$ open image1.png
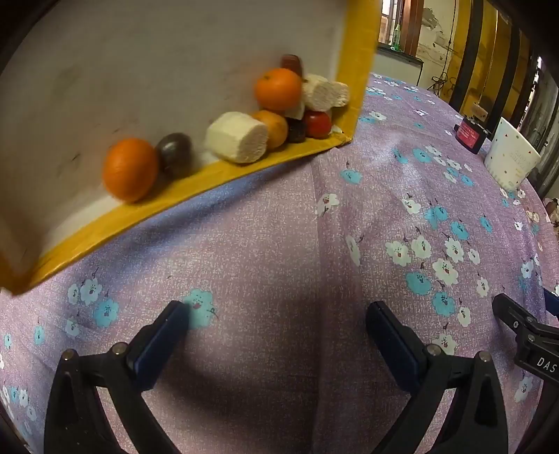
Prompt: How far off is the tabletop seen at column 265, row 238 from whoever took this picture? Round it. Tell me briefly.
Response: Looks like 14 centimetres.

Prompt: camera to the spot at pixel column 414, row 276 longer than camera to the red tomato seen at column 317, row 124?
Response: No

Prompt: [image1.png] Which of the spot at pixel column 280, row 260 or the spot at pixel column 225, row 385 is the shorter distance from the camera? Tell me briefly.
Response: The spot at pixel column 225, row 385 is nearer.

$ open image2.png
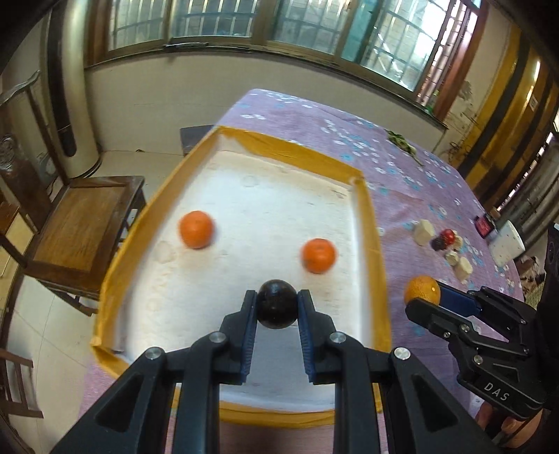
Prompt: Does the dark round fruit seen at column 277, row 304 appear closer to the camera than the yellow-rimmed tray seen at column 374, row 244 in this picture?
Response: Yes

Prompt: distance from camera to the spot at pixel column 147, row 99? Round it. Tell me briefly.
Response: Looks like 105 centimetres.

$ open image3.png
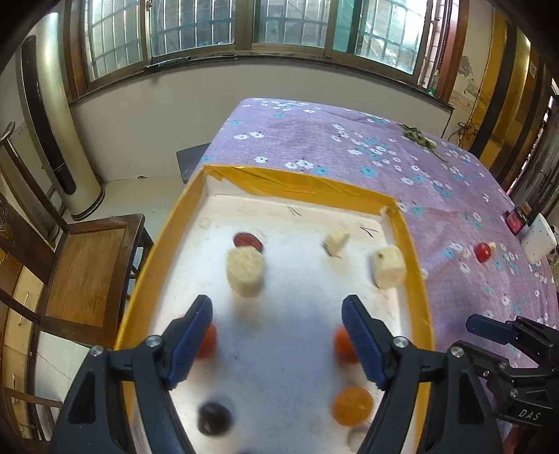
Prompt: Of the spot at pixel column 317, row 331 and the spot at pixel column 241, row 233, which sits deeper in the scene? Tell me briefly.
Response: It would be the spot at pixel column 241, row 233.

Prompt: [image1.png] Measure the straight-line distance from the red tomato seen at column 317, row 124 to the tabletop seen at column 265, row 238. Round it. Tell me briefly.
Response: They're about 12 centimetres apart.

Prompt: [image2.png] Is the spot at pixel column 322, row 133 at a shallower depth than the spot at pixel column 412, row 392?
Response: No

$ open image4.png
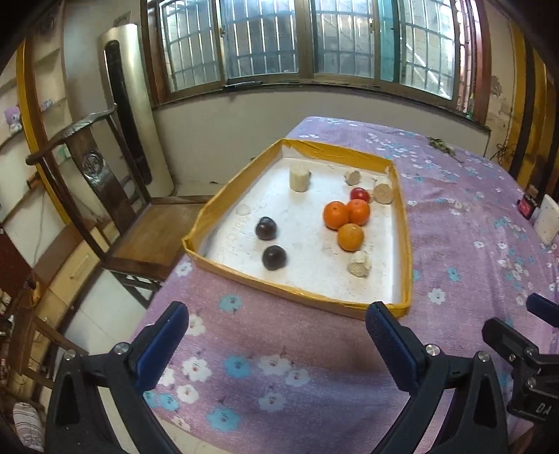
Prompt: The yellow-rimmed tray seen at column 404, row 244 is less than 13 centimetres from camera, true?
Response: No

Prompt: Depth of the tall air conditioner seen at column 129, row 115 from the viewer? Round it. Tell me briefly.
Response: It's roughly 113 centimetres from the lens.

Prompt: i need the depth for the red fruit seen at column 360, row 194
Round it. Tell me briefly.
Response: The camera is 28 centimetres from the red fruit seen at column 360, row 194.

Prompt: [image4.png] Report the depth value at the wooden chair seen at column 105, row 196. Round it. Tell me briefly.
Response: Approximately 60 centimetres.

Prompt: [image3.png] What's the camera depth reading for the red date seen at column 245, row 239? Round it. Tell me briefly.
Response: Maybe 20 centimetres.

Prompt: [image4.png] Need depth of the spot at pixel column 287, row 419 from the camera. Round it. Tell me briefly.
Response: The depth is 12 centimetres.

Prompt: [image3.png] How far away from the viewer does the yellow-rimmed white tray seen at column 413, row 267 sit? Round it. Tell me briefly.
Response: Depth: 17 centimetres.

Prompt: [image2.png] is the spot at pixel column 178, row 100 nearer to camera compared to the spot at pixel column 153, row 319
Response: No

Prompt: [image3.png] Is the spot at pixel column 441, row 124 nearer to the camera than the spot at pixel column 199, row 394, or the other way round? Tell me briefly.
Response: The spot at pixel column 199, row 394 is nearer.

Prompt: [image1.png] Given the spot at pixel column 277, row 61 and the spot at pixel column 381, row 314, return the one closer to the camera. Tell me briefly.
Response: The spot at pixel column 381, row 314, I think.

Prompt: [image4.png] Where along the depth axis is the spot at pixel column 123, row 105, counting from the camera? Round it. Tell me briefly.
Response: Close to 105 centimetres.

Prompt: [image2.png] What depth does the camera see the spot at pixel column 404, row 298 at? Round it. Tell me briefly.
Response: It's roughly 14 centimetres from the lens.

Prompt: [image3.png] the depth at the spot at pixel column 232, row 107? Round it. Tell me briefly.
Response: 107 centimetres, roughly.

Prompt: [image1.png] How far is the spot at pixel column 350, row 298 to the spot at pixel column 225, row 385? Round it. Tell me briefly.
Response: My estimate is 8 centimetres.

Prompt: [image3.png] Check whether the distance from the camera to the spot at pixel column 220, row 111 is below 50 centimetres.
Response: No

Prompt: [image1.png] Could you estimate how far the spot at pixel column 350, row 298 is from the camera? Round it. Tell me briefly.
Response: The depth is 11 centimetres.

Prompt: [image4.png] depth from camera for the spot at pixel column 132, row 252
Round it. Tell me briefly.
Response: Maybe 65 centimetres.

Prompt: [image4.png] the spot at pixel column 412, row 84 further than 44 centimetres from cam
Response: Yes

